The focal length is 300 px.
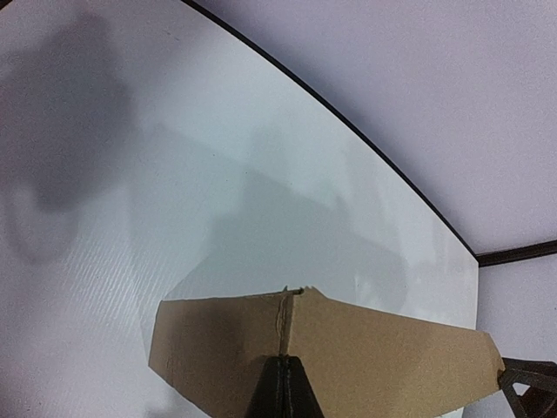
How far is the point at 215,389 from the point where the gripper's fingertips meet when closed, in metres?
0.05

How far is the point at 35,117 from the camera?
20.4cm

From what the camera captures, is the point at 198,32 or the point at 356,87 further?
the point at 356,87

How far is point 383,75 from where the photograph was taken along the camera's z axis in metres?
0.40

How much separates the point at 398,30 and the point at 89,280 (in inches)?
17.83

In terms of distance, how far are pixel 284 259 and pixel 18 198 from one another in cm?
27.2

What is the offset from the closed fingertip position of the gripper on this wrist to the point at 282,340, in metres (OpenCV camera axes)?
(0.001, -0.009, 0.004)

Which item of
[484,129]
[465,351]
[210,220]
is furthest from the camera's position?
[484,129]

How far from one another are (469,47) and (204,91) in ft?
1.17

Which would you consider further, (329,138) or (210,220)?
(329,138)

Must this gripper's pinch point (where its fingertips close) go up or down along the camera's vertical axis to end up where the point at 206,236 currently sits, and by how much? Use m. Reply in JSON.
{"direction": "up", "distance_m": 0.029}

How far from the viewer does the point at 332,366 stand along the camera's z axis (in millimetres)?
105

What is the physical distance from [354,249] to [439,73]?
0.29m

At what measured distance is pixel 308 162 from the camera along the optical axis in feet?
1.25

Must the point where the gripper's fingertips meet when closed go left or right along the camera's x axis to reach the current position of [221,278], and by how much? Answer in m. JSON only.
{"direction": "left", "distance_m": 0.050}

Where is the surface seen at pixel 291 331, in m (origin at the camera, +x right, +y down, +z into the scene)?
(0.007, 0.043, 0.099)

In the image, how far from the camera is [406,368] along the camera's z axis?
13.1 cm

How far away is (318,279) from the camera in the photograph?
1.139ft

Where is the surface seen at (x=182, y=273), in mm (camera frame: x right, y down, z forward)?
(-80, 57, 259)

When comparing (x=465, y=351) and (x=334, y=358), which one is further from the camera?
(x=465, y=351)

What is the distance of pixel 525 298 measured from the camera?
0.58m

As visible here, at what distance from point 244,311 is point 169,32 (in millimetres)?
336

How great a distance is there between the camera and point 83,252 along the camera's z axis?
0.21 meters

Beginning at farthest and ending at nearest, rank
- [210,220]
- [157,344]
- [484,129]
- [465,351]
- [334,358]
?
[484,129]
[210,220]
[157,344]
[465,351]
[334,358]

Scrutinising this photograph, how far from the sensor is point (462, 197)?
564 millimetres

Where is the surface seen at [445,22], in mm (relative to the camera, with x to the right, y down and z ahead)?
(225, -243, 287)

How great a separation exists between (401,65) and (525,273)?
2.297ft
